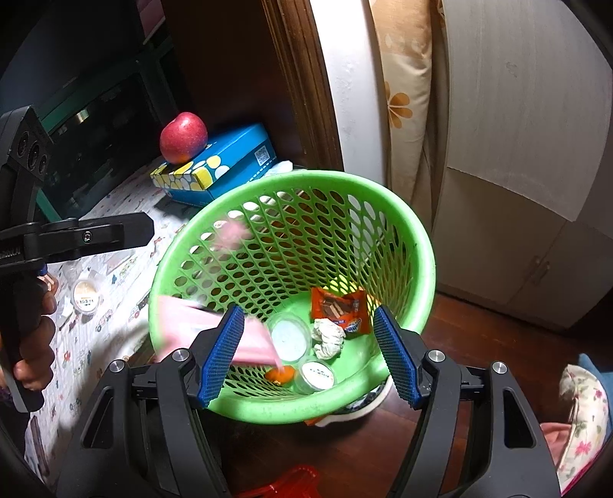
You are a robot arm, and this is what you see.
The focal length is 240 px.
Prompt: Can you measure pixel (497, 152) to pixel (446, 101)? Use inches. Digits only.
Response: 10.8

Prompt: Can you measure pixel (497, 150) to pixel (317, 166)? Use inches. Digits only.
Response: 14.7

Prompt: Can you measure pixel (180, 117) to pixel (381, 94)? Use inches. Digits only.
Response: 19.7

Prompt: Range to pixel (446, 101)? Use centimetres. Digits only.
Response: 49.2

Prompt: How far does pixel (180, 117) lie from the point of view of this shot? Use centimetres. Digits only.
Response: 30.6

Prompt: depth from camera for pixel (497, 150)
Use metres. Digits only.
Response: 0.330

